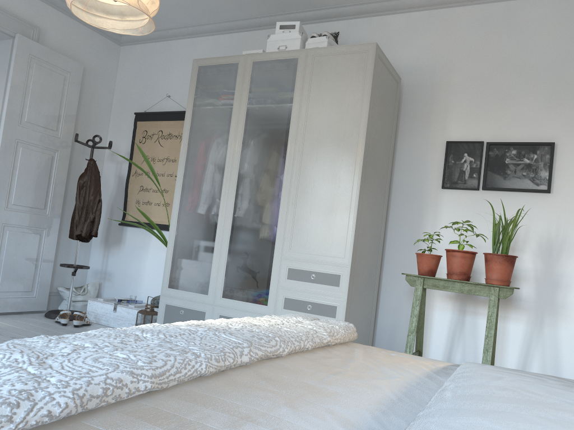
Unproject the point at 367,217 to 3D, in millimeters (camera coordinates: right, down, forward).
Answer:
(520, -43, 3216)

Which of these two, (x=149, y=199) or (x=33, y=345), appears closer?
(x=33, y=345)

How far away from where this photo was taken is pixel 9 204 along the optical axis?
418cm

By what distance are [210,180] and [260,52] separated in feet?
9.27

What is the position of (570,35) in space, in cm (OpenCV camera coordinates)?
(186, -124, 327)

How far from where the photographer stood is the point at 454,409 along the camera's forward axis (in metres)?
0.75

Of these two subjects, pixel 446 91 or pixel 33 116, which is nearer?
pixel 446 91

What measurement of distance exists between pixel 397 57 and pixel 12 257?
141 inches

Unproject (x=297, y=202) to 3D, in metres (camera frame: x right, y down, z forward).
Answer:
(0.07, -0.14, 3.22)

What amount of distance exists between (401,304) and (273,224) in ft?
8.02

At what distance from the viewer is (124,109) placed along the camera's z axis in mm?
5067

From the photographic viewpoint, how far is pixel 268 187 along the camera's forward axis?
19.6ft

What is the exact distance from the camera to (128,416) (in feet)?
2.19

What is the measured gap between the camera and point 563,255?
315 cm

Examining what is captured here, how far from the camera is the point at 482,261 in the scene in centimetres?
336

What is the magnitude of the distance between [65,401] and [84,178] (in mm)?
4172

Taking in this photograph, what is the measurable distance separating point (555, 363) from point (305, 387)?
2.80m

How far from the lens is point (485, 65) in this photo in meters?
3.49

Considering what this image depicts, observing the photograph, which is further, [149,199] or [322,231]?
[149,199]

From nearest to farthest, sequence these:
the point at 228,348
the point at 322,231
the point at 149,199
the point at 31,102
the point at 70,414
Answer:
1. the point at 70,414
2. the point at 228,348
3. the point at 322,231
4. the point at 31,102
5. the point at 149,199

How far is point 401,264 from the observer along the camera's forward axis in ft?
11.8

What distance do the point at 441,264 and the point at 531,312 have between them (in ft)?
2.08

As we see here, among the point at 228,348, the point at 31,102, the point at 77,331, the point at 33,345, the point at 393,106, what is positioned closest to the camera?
the point at 33,345
